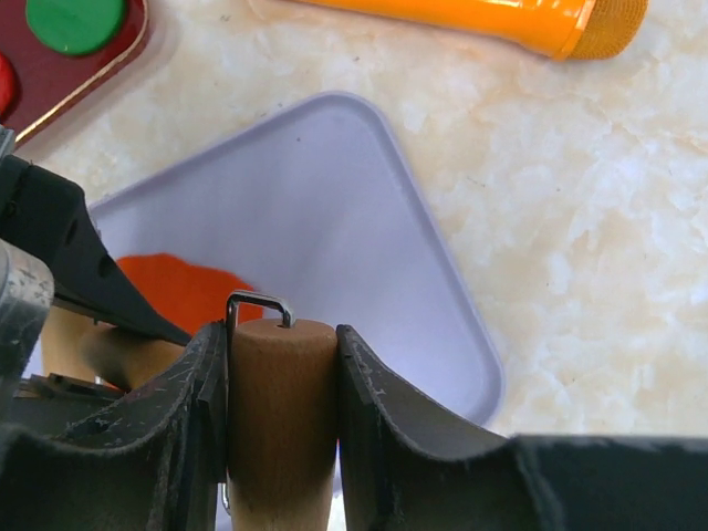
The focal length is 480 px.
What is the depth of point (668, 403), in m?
0.282
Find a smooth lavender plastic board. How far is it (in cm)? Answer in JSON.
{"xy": [289, 209], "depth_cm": 29.6}
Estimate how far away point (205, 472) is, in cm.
9.5
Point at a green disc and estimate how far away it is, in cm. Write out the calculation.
Location: (74, 24)
Opposite edges: (30, 28), (120, 28)
Size in pixels = 120 − 30 = 90 px
Physical size ≈ 5.8 cm
Depth = focal length × physical size ÷ size in pixels = 480 × 5.8 ÷ 90 = 30.9 cm
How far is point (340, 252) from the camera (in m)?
0.294
